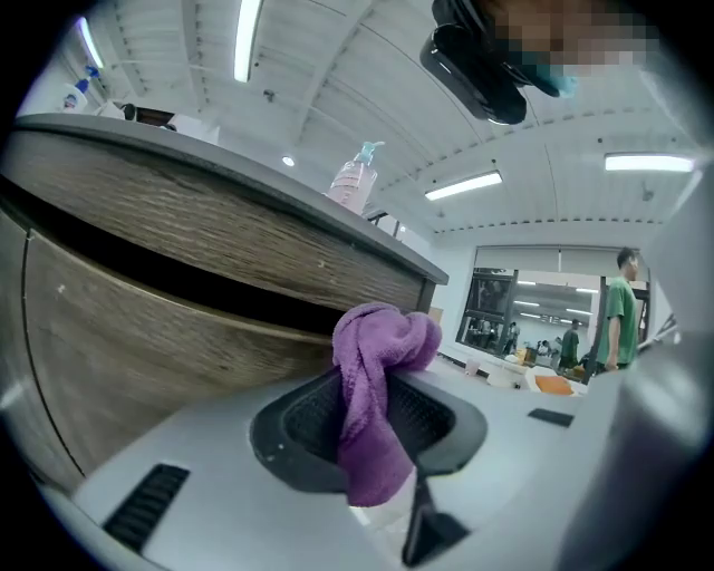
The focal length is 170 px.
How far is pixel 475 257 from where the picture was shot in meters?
3.315

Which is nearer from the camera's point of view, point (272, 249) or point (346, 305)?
point (272, 249)

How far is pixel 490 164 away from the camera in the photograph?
1.603 m

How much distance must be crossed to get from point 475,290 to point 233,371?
4.032 meters

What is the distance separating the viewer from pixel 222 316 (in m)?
0.081

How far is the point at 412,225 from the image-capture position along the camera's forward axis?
3755mm

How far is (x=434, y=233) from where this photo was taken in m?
4.132

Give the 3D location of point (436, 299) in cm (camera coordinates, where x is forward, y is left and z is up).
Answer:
(369.6, -177.7, -34.8)

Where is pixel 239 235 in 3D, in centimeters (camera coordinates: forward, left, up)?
(7.9, 6.6, 2.7)

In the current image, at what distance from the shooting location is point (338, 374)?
0.089 meters

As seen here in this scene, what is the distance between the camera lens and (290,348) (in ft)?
0.342

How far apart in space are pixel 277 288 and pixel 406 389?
8.9cm

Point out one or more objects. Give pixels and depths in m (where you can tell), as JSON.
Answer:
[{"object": "grey countertop", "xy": [222, 167], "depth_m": 0.064}, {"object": "pump bottle", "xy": [355, 180], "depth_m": 0.210}, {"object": "wood-grain cabinet door", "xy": [100, 358]}, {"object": "purple cloth", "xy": [384, 341], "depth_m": 0.089}]

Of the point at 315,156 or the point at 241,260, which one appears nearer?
the point at 241,260

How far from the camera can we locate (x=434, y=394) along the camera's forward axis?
0.062m

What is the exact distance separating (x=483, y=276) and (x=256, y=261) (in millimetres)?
4059

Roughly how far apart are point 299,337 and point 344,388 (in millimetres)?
45
